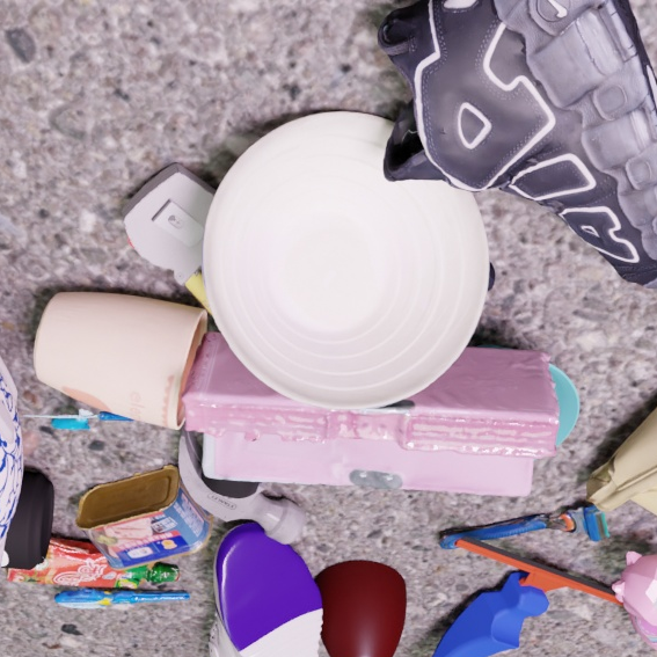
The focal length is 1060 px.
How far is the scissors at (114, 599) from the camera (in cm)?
99.8
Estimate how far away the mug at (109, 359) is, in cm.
74.1
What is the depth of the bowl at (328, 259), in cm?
65.2
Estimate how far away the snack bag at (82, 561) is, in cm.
95.6
